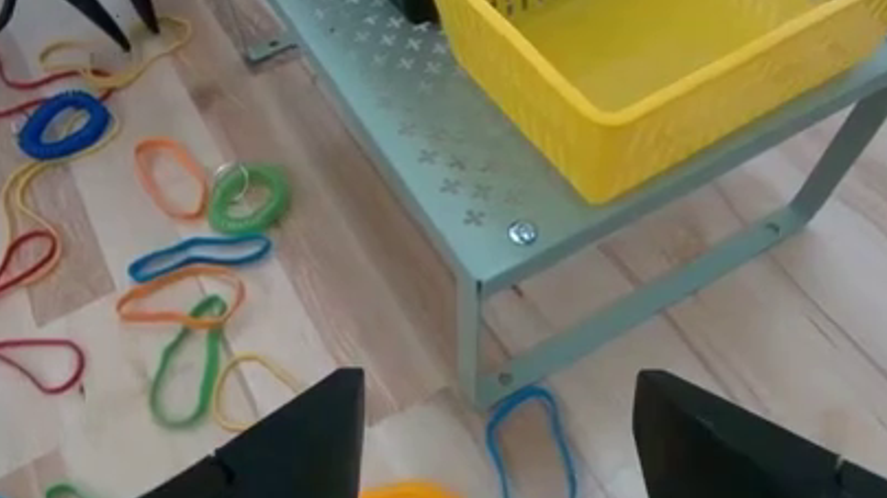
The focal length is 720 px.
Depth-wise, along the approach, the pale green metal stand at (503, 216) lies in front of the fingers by 13.7 cm.
